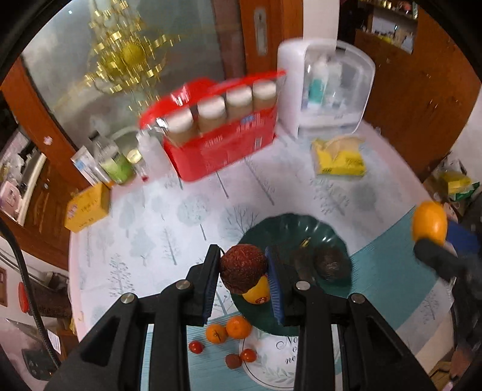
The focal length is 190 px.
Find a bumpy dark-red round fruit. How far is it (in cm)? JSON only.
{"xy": [242, 268], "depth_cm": 10.4}
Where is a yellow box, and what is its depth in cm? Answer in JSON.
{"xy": [87, 207], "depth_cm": 41.2}
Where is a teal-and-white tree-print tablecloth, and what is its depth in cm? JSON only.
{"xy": [169, 235], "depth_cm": 40.2}
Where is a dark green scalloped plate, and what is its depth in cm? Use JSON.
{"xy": [289, 226], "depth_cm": 37.0}
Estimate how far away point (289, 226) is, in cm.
37.0
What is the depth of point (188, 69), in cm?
40.8
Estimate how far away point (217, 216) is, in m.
0.42
